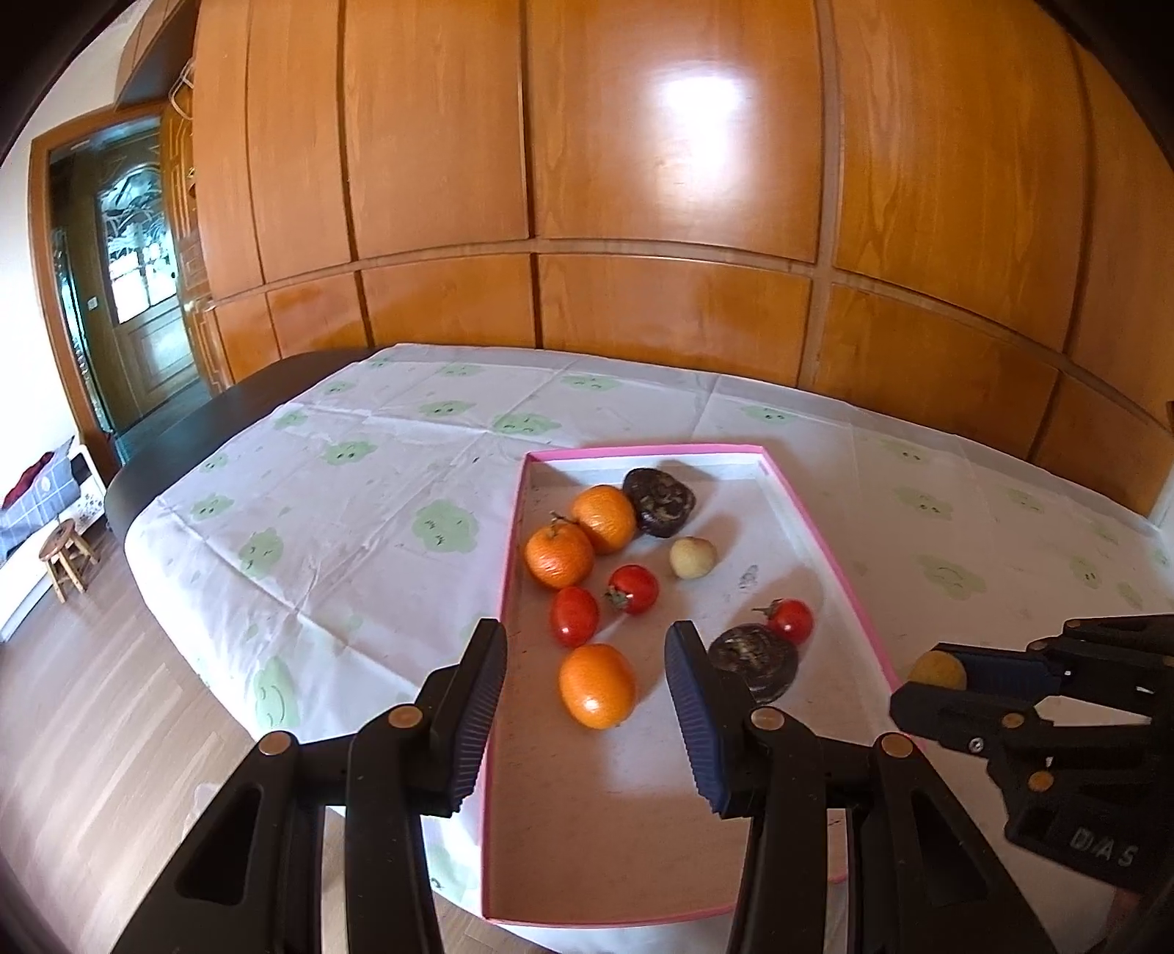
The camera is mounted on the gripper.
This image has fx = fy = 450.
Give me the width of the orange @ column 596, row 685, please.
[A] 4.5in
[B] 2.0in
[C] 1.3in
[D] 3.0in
[C]

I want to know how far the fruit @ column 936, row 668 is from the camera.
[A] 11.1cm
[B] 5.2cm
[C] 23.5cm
[A]

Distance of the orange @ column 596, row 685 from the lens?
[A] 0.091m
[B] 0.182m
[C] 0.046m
[B]

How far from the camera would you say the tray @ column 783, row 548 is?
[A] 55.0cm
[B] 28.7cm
[B]

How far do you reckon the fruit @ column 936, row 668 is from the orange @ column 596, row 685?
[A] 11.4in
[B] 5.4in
[B]

